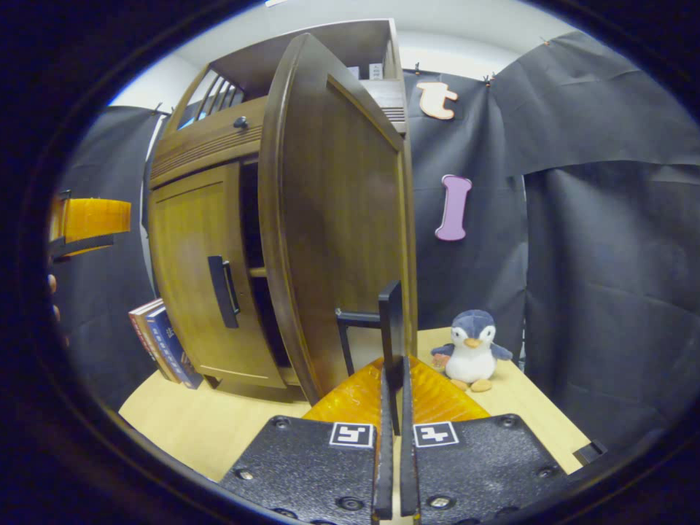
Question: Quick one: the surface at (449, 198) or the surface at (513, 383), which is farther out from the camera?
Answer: surface at (449, 198)

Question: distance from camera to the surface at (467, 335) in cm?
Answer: 41.7

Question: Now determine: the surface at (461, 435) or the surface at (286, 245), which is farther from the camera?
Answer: surface at (286, 245)

